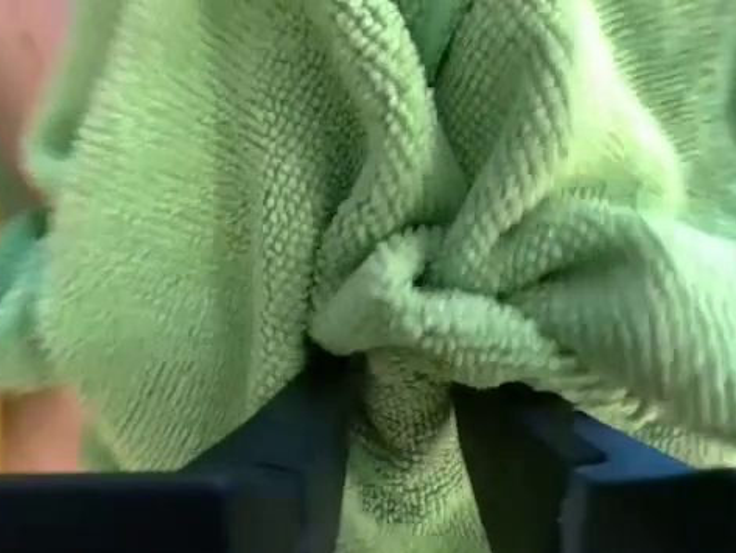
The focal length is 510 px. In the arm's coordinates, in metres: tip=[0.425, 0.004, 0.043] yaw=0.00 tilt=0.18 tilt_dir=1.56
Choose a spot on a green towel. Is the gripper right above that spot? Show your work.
Green towel: pixel (397, 318)
Where the gripper would land: (407, 367)
Error right in the picture ≈ -0.005 m
Error up in the picture ≈ 0.021 m
Picture right, in the arm's axes = (cos(yaw), sin(yaw)) = (cos(0.00), sin(0.00)) = (1.000, 0.000)
Picture up, in the arm's axes = (-sin(yaw), cos(yaw)) = (0.000, 1.000)
Move = error right × picture right + error up × picture up = -0.005 × (1.000, 0.000) + 0.021 × (0.000, 1.000) = (-0.005, 0.021) m
New position = tip + move = (0.425, 0.004) + (-0.005, 0.021) = (0.420, 0.025) m
Distance to move = √((-0.005)² + 0.021²) = 0.022 m
Lined up (within 0.02 m)? 0.022 ≥ 0.02, so no
